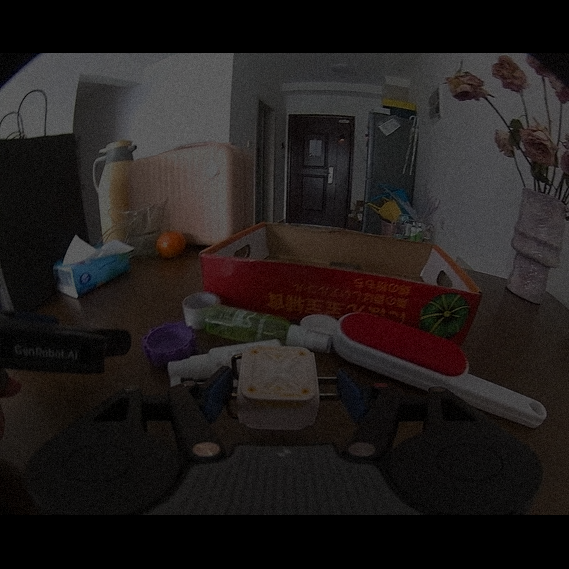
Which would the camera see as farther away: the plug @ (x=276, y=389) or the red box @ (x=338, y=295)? The red box is the more distant one.
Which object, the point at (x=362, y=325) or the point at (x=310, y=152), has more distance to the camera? The point at (x=310, y=152) is further away.
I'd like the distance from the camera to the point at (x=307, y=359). 13.6 cm or so.
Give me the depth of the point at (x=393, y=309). 26.4 cm from the camera.
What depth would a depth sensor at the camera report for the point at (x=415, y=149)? Maybe 227.5 cm.
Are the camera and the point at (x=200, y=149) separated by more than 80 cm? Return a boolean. False
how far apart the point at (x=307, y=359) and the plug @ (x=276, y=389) Straight line: 2.5 cm.
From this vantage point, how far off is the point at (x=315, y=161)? Looks like 413.9 cm.
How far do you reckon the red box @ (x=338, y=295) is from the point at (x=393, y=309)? Roughly 6.1 cm in a straight line.
